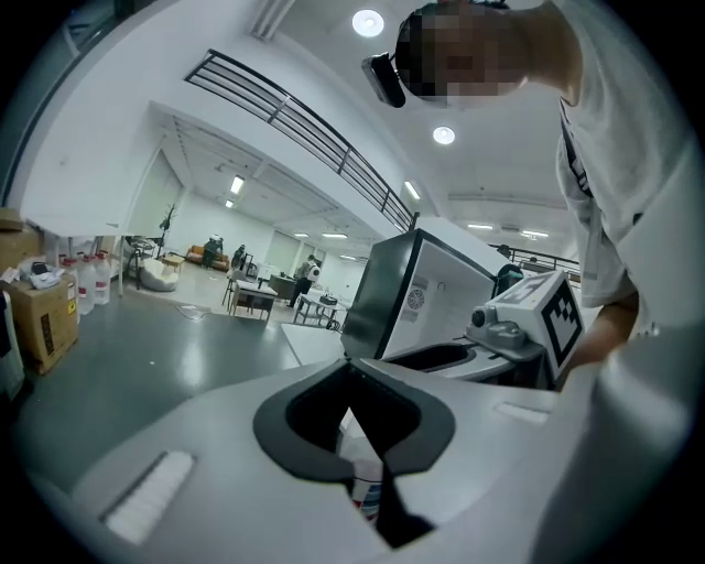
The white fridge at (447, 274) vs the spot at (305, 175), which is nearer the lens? The white fridge at (447, 274).
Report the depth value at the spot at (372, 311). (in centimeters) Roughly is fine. 51 cm.
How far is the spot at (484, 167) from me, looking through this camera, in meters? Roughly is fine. 3.77 m.
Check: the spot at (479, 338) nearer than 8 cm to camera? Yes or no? No.
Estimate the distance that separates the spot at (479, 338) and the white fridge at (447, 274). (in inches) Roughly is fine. 21 in.
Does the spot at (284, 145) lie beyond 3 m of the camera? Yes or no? No.
